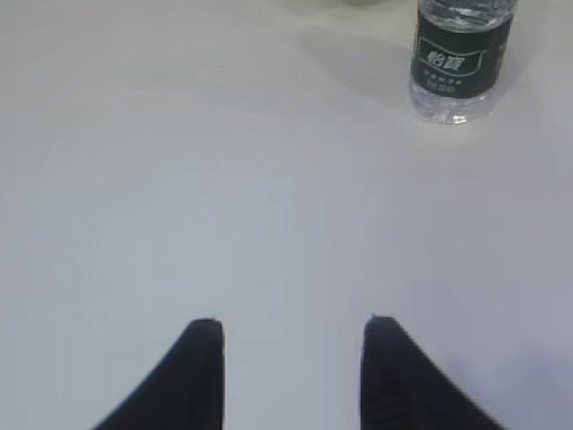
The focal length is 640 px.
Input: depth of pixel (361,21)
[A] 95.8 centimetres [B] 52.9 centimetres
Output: [B] 52.9 centimetres
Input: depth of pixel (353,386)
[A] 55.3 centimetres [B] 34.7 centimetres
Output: [B] 34.7 centimetres
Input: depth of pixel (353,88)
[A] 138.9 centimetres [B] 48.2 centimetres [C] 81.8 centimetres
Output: [B] 48.2 centimetres
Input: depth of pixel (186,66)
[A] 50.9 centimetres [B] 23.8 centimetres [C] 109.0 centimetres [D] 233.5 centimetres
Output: [A] 50.9 centimetres
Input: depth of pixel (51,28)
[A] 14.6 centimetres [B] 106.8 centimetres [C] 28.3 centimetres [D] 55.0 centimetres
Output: [D] 55.0 centimetres
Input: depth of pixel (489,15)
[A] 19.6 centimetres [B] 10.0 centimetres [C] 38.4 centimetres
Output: [C] 38.4 centimetres
